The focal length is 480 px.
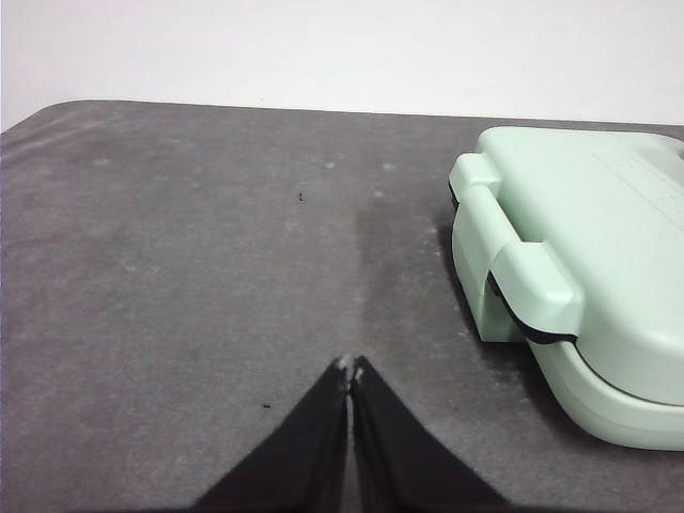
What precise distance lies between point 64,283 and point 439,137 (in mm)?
458

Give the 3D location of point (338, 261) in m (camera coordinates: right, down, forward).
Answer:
(-0.009, 0.003, 0.373)

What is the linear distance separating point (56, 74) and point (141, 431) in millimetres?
606

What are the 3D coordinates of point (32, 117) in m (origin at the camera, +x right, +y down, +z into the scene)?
(-0.403, -0.178, 0.619)

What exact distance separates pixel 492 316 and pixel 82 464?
225 mm

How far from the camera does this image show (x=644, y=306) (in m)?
0.202

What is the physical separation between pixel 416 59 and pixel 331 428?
0.656 meters

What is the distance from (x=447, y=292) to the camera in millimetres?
347

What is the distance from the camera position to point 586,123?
701mm

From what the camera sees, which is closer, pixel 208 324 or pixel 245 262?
pixel 208 324

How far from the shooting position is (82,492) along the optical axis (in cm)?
21.3

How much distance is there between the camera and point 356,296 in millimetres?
339

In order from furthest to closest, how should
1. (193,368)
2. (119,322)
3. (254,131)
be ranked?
(254,131) → (119,322) → (193,368)

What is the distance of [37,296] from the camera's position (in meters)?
0.322

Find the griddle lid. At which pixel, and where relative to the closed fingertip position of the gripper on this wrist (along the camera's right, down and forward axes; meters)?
(600, 266), offset (0.114, -0.025, 0.102)

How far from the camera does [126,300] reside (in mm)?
321

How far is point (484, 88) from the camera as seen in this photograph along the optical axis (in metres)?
0.686

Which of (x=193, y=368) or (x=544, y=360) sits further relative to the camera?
(x=193, y=368)
